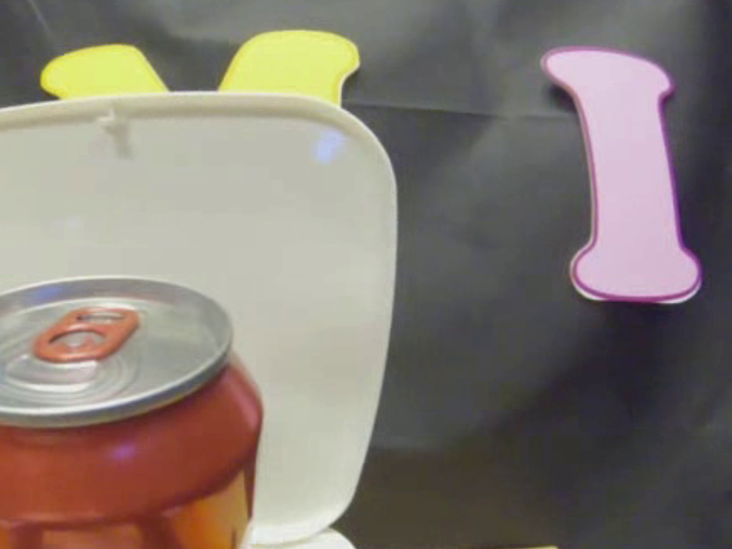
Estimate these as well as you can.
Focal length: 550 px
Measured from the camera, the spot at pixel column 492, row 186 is 53.9 centimetres away.
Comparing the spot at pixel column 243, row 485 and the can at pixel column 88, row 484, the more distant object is the spot at pixel column 243, row 485.
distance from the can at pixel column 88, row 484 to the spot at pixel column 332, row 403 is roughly 13.0 centimetres
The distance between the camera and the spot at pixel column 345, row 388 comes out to 18.7 centimetres.
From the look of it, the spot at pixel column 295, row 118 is 17.1 centimetres from the camera.
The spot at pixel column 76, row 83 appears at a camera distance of 50.2 centimetres.
